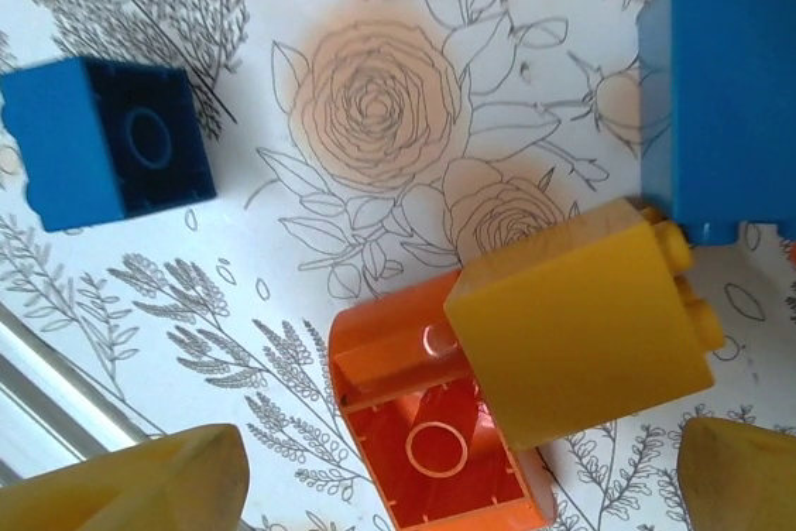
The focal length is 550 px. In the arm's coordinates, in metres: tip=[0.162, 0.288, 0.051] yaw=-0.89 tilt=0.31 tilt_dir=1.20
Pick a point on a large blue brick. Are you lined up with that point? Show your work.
Large blue brick: pixel (775, 88)
Going straight down, the gripper lands at: (482, 371)
Gap right in the image ≈ 0.049 m
Gap up in the image ≈ 0.059 m
Image right, in the arm's axes = (cos(yaw), sin(yaw)) = (cos(-0.89), sin(-0.89)) = (0.629, -0.777)
Image up, in the arm's axes = (-sin(yaw), cos(yaw)) = (0.777, 0.629)
Move = gap right × image right + gap up × image up = 0.049 × (0.629, -0.777) + 0.059 × (0.777, 0.629) = (0.077, -0.001) m
Goal = tip + move = (0.162, 0.288) + (0.077, -0.001) = (0.239, 0.287) m
Distance to move = √(0.077² + (-0.001)²) = 0.077 m
Lined up (within 0.02 m)? 0.077 ≥ 0.02, so no
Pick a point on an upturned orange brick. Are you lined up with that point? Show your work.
Upturned orange brick: pixel (424, 463)
Going straight down, the gripper lands at: (482, 371)
Gap right in the image ≈ -0.011 m
Gap up in the image ≈ -0.017 m
Image right, in the arm's axes = (cos(yaw), sin(yaw)) = (cos(-0.89), sin(-0.89)) = (0.629, -0.777)
Image up, in the arm's axes = (-sin(yaw), cos(yaw)) = (0.777, 0.629)
Move = gap right × image right + gap up × image up = -0.011 × (0.629, -0.777) + (-0.017) × (0.777, 0.629) = (-0.020, -0.002) m
Goal = tip + move = (0.162, 0.288) + (-0.020, -0.002) = (0.142, 0.286) m
Distance to move = √((-0.020)² + (-0.002)²) = 0.02010 m
Lined up (within 0.02 m)? 0.02010 ≥ 0.02, so no
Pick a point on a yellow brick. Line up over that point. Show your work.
Yellow brick: pixel (580, 322)
Going straight down, the gripper lands at: (482, 371)
Gap right in the image ≈ 0.020 m
Gap up in the image ≈ 0.020 m
Image right, in the arm's axes = (cos(yaw), sin(yaw)) = (cos(-0.89), sin(-0.89)) = (0.629, -0.777)
Image up, in the arm's axes = (-sin(yaw), cos(yaw)) = (0.777, 0.629)
Move = gap right × image right + gap up × image up = 0.020 × (0.629, -0.777) + 0.020 × (0.777, 0.629) = (0.028, -0.003) m
Goal = tip + move = (0.162, 0.288) + (0.028, -0.003) = (0.190, 0.285) m
Distance to move = √(0.028² + (-0.003)²) = 0.028 m
Lined up before the move (within 0.02 m)? 0.028 ≥ 0.02, so no
